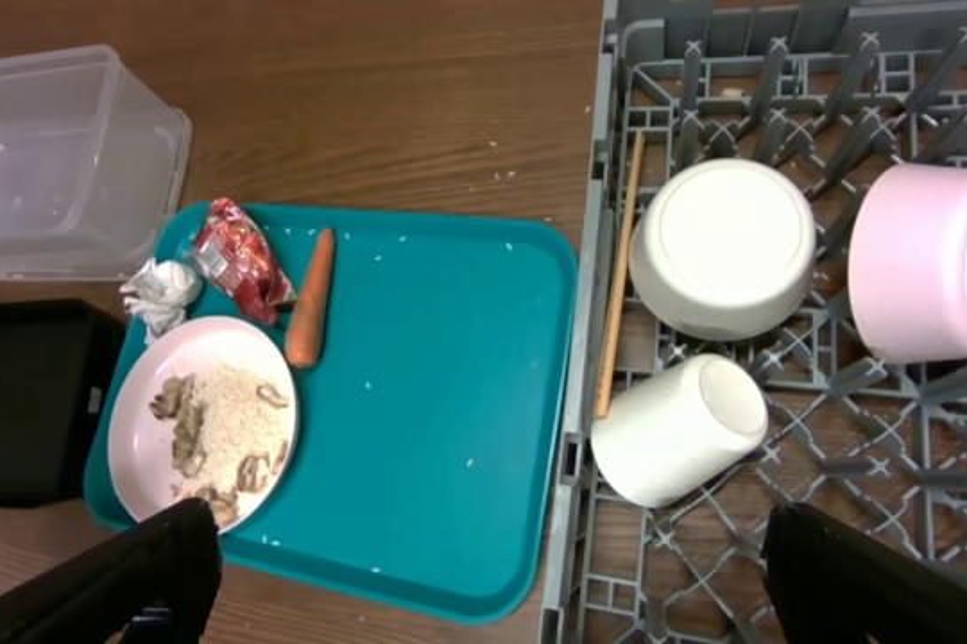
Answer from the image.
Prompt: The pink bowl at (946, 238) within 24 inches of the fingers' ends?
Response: yes

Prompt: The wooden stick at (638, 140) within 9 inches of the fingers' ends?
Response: no

